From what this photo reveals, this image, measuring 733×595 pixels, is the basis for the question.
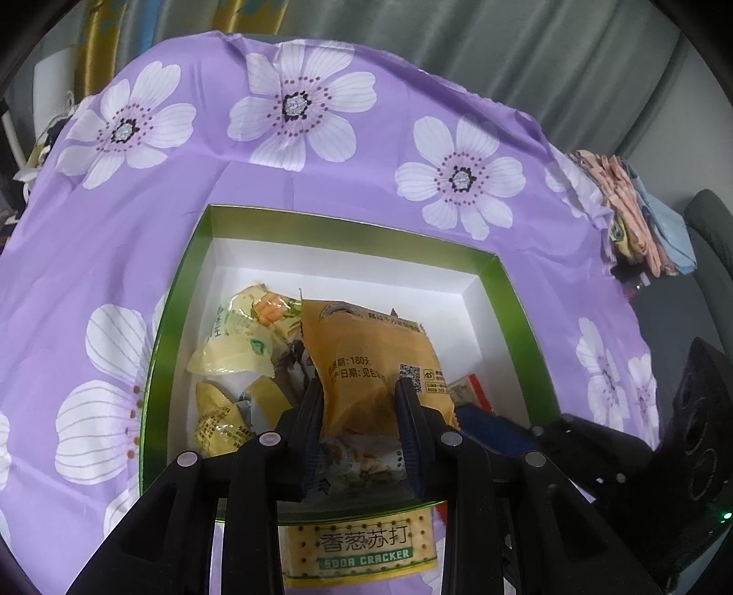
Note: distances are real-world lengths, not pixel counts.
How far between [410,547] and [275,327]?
0.573 feet

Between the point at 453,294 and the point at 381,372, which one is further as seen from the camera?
the point at 453,294

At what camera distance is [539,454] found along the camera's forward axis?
64 mm

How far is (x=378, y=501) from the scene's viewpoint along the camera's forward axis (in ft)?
0.483

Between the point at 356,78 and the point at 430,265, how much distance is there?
1.043 ft

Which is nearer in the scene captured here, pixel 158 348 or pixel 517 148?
pixel 158 348

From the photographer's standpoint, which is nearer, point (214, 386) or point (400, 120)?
point (214, 386)

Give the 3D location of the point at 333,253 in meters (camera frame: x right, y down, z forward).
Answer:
(-0.026, -0.051, 0.238)

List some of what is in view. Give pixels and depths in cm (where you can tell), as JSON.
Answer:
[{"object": "soda cracker pack", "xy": [362, 549], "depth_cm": 12.8}, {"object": "orange snack packet", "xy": [376, 357], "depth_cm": 12.5}, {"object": "green box", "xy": [505, 313], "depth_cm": 24.3}, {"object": "purple flowered cloth", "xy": [115, 256]}]

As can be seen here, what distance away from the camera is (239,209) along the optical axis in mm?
186

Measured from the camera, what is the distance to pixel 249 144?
0.351m

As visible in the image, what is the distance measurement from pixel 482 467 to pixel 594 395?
16.08 inches

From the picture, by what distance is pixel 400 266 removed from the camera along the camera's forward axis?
0.859ft

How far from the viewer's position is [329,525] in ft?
0.441

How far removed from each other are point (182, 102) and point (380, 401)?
48.5 cm

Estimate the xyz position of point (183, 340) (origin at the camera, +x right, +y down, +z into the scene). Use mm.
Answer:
(-116, 18, 153)

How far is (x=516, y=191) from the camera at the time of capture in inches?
16.85

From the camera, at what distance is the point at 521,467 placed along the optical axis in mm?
61
